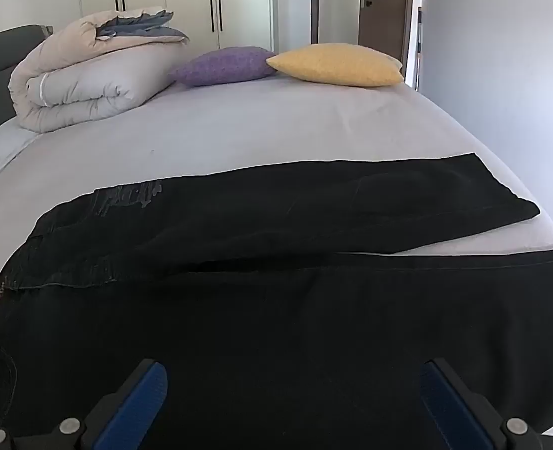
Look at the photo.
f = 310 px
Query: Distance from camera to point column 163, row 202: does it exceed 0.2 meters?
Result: Yes
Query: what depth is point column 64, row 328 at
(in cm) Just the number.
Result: 23.6
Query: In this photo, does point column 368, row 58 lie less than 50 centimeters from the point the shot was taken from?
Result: No
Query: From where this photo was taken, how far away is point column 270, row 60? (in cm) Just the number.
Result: 89.7
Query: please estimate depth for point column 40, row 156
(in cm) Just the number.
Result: 69.7
